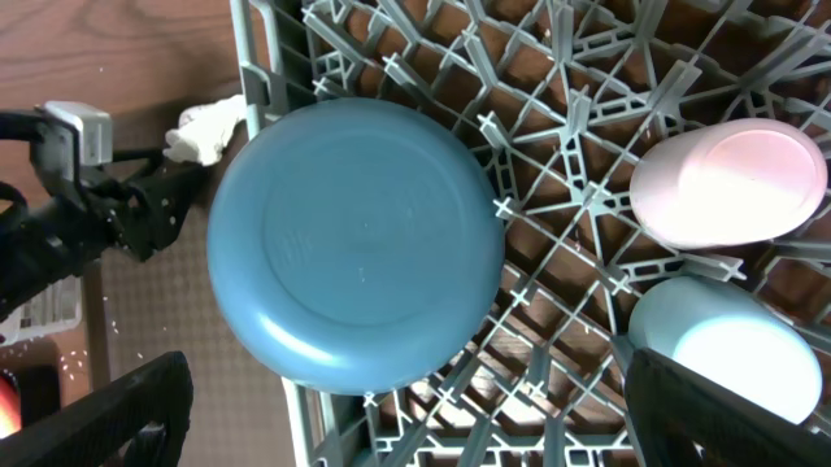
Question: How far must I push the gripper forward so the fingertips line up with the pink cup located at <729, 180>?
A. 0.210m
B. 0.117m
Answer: B

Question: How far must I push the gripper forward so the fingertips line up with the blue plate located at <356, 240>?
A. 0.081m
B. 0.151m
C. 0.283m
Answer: B

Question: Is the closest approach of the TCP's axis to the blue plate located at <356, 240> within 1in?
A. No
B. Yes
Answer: A

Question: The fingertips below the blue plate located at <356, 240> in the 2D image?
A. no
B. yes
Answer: B

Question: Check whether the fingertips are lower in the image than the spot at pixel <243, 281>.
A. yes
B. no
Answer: A

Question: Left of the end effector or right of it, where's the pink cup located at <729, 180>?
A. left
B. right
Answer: B

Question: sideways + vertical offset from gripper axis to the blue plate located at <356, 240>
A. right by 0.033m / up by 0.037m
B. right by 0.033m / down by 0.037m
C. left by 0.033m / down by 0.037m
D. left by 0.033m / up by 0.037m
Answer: C

